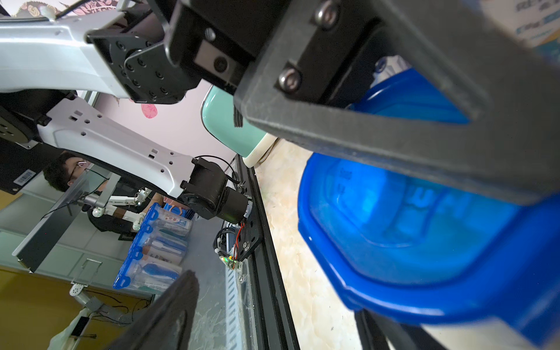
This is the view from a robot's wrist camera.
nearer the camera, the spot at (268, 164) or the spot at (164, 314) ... The spot at (164, 314).
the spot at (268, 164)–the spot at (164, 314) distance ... 0.422 meters.
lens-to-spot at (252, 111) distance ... 0.078 meters.
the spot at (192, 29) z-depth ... 0.074 meters.
